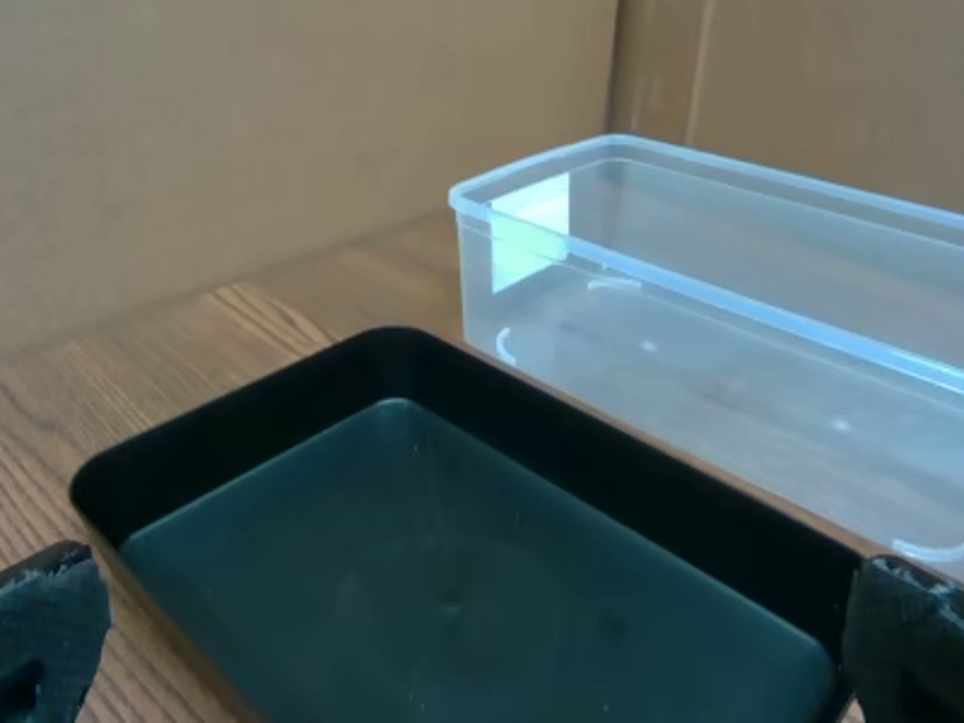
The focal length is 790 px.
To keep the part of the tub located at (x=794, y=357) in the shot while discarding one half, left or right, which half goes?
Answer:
Left
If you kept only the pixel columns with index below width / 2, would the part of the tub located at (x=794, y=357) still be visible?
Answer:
No
